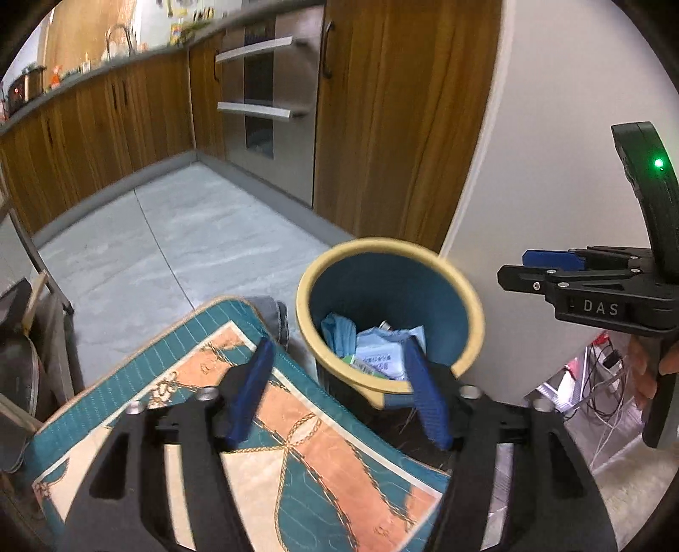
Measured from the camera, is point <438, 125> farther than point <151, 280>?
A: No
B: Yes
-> A
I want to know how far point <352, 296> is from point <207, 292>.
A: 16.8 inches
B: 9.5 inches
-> A
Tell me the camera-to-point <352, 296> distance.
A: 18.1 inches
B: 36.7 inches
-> A
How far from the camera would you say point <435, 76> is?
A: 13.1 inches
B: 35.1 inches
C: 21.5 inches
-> A
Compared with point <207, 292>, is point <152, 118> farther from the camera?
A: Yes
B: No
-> A
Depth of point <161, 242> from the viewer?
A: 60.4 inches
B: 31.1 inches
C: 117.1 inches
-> B
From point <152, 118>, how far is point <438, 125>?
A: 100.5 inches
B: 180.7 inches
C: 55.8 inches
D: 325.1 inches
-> C
